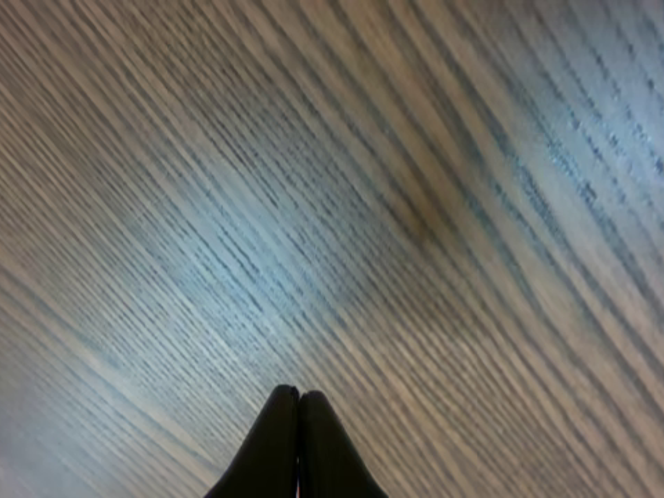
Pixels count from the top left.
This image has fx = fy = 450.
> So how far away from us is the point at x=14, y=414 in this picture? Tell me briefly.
In camera coordinates, the point at x=14, y=414 has a depth of 19.8 centimeters.
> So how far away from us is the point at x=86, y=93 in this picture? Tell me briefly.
From the viewpoint of this photo, the point at x=86, y=93 is 12.2 centimeters away.
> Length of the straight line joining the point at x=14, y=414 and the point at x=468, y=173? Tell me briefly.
The real-world distance between the point at x=14, y=414 and the point at x=468, y=173 is approximately 22.2 centimeters.
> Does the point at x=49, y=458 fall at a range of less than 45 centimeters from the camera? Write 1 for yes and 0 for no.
1
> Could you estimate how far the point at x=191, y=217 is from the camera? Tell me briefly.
The distance between the lens and the point at x=191, y=217 is 13.3 centimeters.
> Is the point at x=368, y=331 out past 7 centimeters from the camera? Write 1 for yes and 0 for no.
1
